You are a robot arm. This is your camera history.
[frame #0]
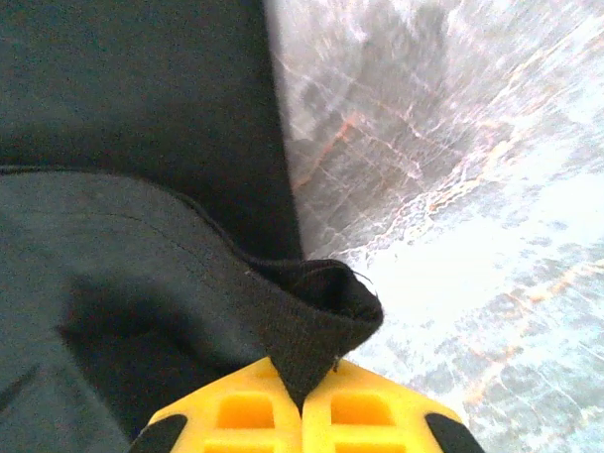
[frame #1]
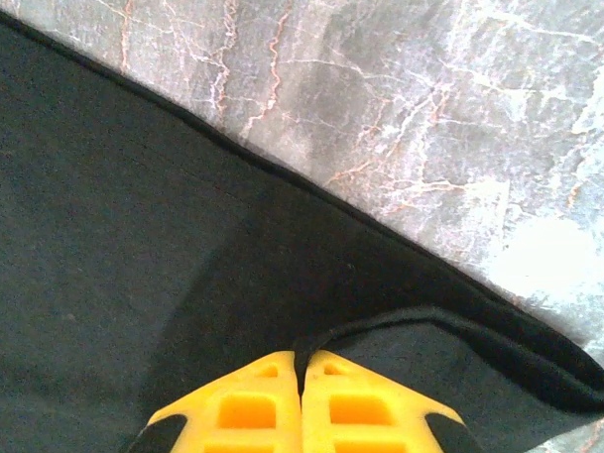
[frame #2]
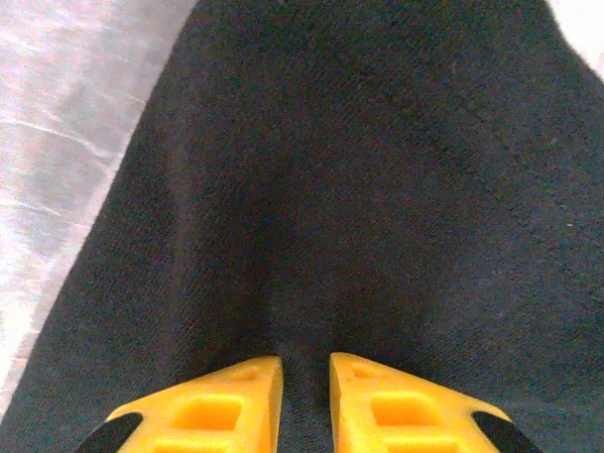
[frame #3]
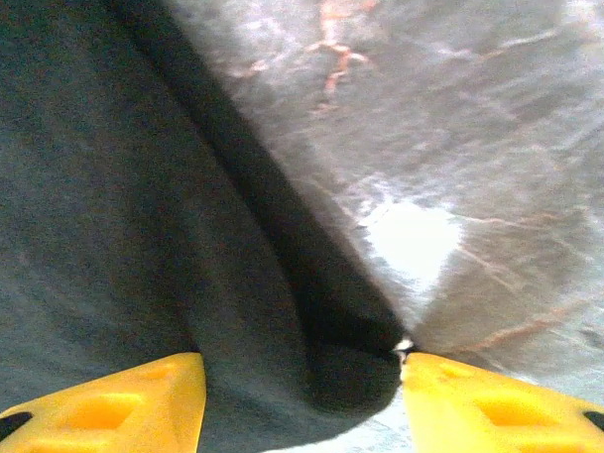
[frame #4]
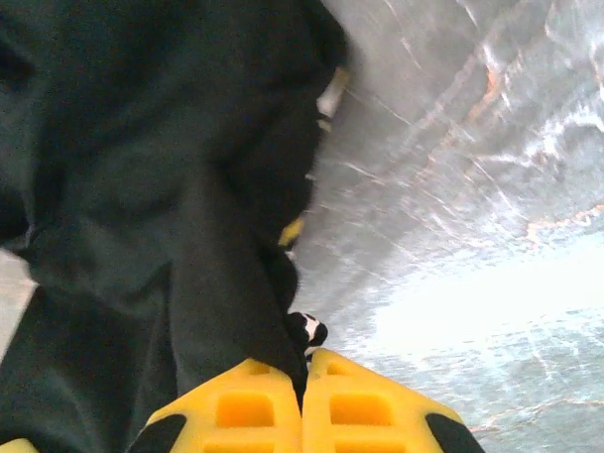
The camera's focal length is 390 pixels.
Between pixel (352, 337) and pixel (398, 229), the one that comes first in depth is pixel (398, 229).
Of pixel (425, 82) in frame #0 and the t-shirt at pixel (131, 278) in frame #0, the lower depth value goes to pixel (425, 82) in frame #0.
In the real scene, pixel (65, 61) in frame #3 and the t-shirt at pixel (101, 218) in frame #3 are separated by 3 centimetres, point to point.
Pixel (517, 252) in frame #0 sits 12 centimetres from the camera.
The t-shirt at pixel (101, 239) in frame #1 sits 14 centimetres from the camera.
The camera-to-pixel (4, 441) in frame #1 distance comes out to 19 centimetres.
